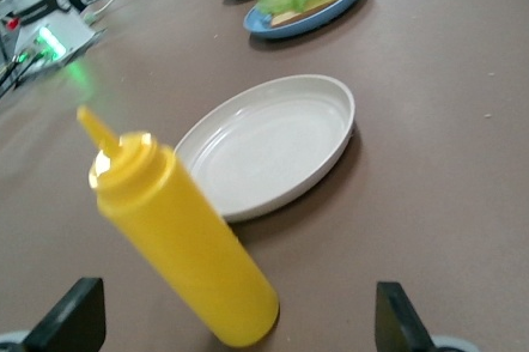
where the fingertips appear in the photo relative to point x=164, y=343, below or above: Above
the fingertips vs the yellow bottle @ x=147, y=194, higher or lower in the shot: Lower
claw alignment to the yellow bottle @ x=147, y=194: Left 2.0 inches; up 0.7 inches
